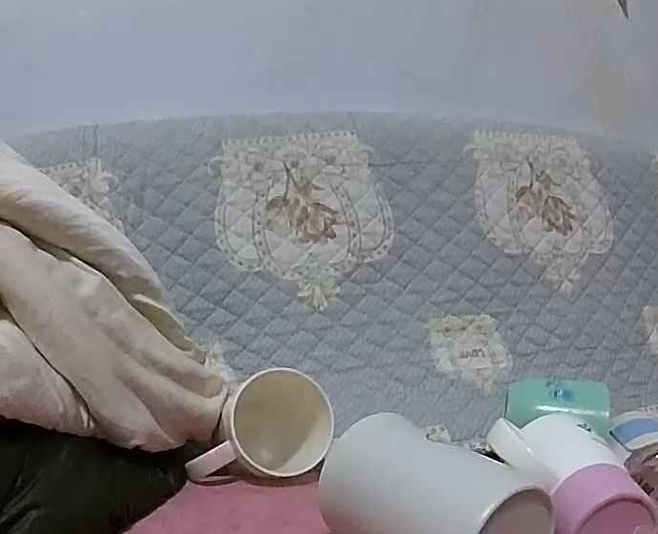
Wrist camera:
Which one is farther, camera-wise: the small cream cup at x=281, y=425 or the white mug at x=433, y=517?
the small cream cup
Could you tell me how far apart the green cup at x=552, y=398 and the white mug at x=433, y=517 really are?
9.8 in
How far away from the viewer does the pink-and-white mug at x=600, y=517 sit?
11.0 in
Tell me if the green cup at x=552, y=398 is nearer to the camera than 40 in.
yes
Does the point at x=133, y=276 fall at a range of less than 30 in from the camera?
yes
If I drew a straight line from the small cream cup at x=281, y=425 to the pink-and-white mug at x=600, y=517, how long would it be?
9.9 in
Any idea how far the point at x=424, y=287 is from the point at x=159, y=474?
14.2 in
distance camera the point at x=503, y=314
25.2 in
